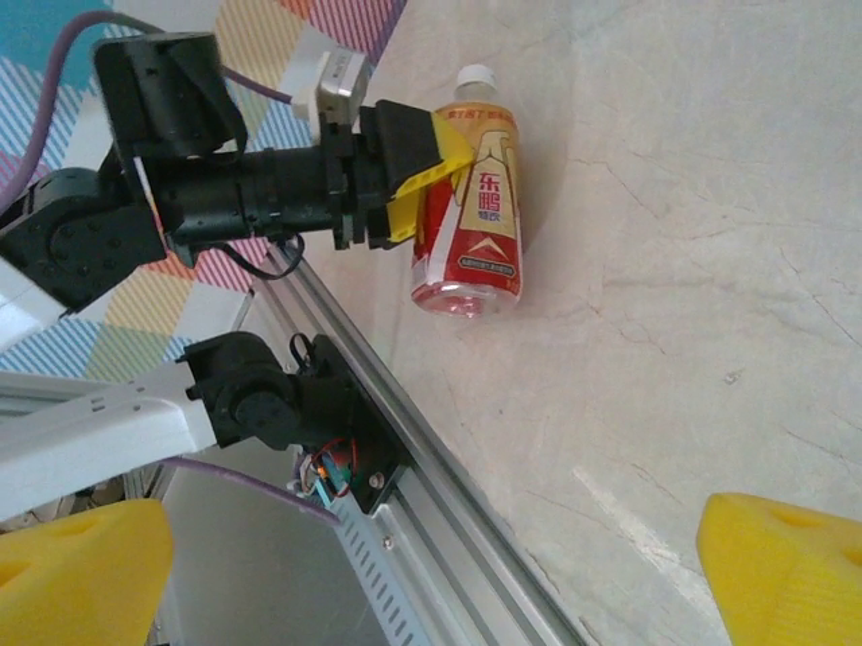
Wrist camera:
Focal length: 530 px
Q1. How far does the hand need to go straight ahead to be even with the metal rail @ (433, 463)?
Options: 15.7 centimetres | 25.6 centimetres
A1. 25.6 centimetres

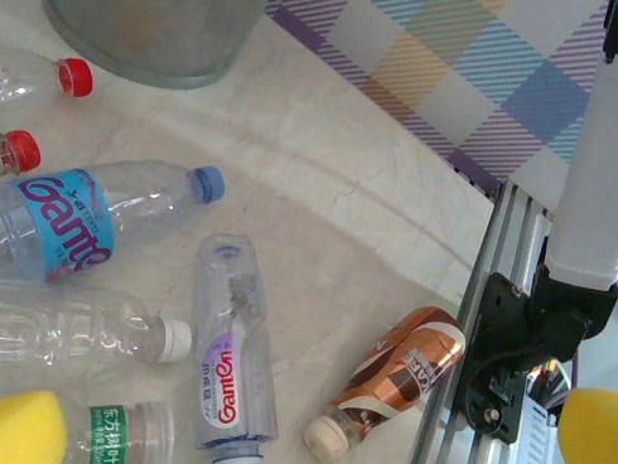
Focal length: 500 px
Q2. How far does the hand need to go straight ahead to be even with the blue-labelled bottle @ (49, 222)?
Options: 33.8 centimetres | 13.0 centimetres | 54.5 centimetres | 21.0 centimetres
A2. 21.0 centimetres

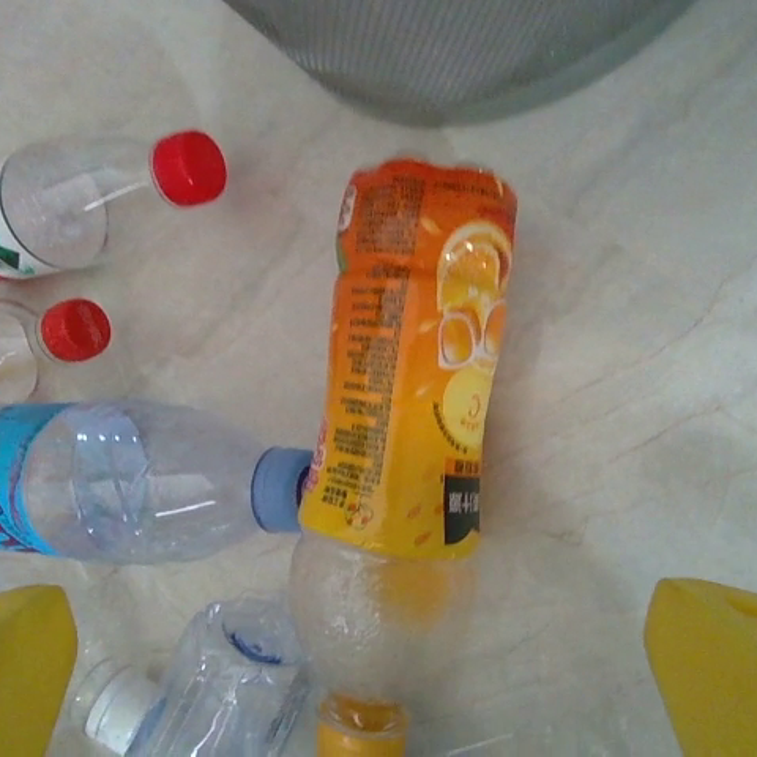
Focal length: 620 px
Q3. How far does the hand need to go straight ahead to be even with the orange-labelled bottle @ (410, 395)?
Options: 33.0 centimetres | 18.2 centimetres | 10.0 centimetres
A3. 10.0 centimetres

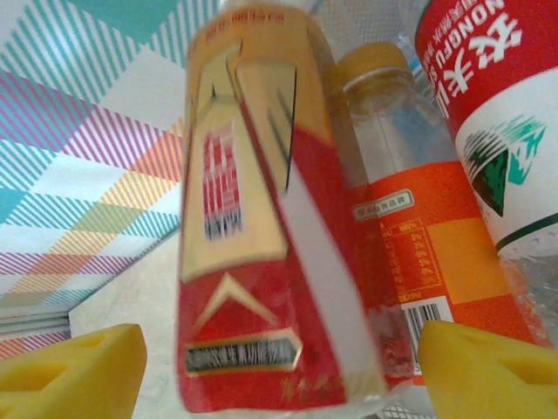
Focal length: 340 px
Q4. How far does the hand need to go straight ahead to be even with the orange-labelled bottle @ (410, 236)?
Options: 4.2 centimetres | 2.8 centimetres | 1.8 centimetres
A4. 4.2 centimetres

